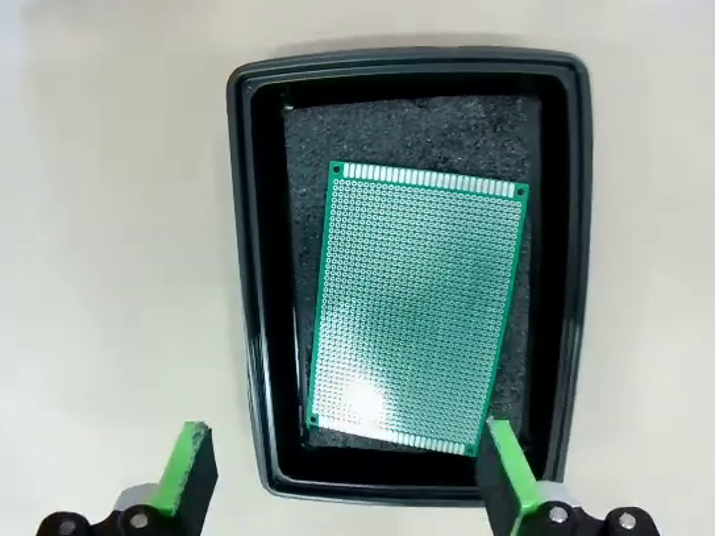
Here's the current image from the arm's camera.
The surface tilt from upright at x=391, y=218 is 89°.
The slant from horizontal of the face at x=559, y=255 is 67°.
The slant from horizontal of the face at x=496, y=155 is 1°.
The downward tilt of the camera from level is 77°.
